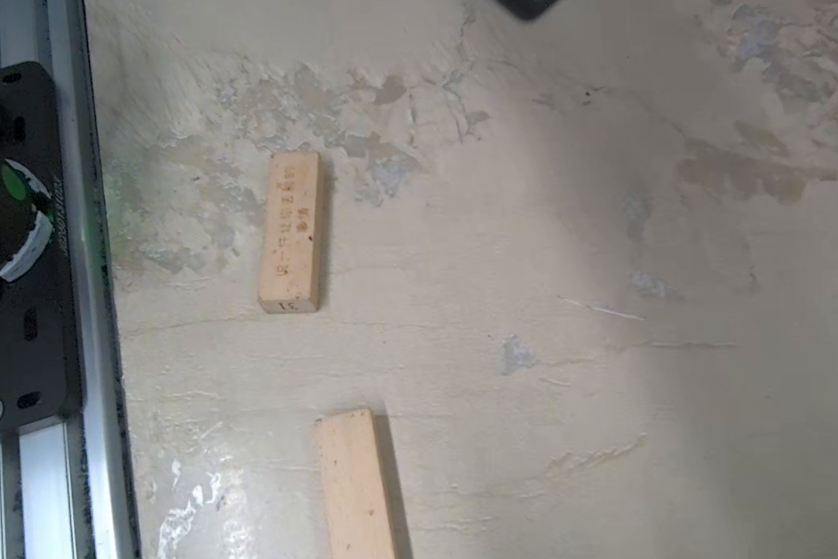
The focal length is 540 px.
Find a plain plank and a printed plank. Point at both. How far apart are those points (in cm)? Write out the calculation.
Plain plank: pixel (365, 517), depth ~ 21.1 cm
Printed plank: pixel (291, 232), depth ~ 25.2 cm
Difference across the image ~ 11.9 cm
Depth difference = 25.2 - 21.1 = 4.1 cm
Distance = sqrt(difference across the image**2 + depth difference**2) = sqrt(11.9**2 + 4.1**2) = 12.6 cm
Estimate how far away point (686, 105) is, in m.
0.28
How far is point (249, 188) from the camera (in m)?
0.28
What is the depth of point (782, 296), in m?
0.24
